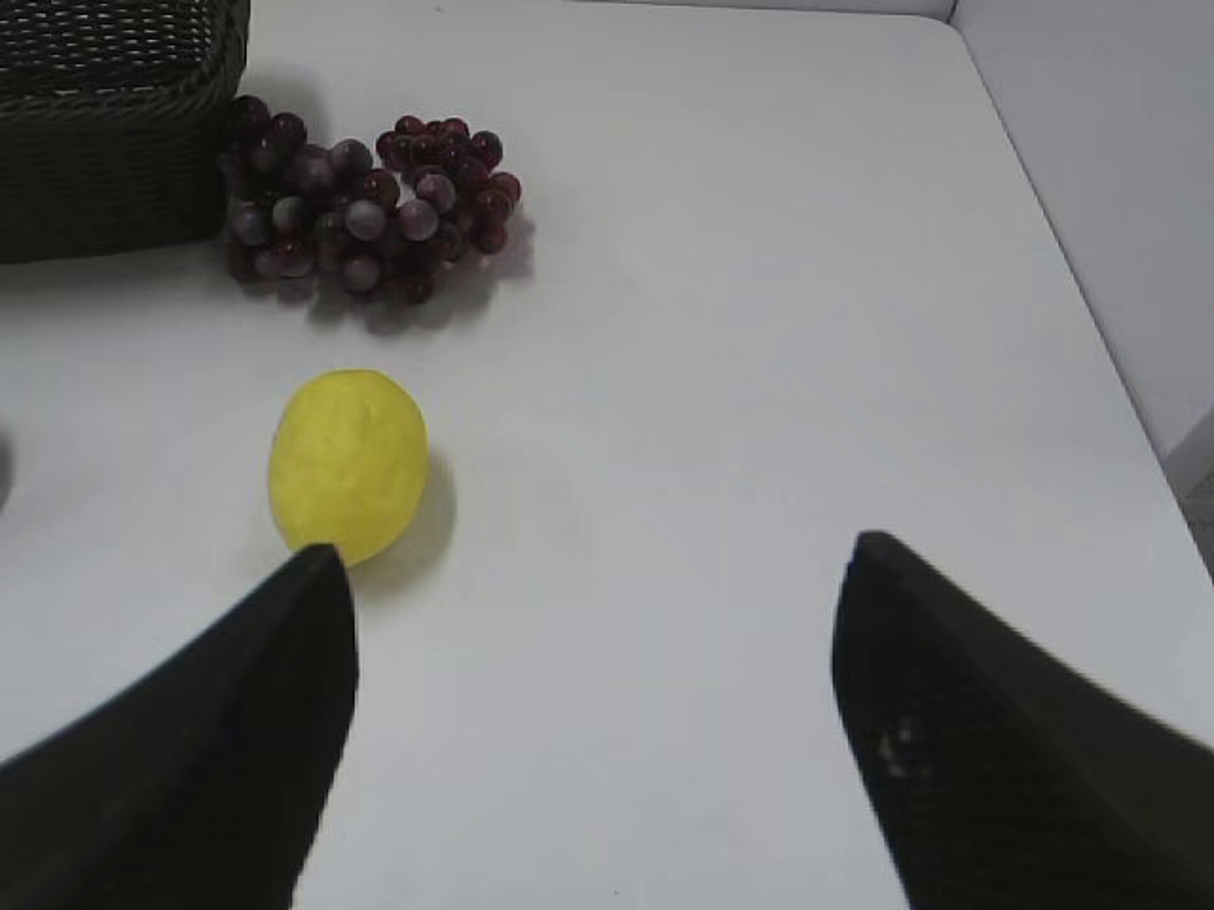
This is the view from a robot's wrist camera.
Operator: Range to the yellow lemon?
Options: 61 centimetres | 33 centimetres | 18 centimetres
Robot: 33 centimetres
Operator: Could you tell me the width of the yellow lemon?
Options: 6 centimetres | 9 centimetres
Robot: 6 centimetres
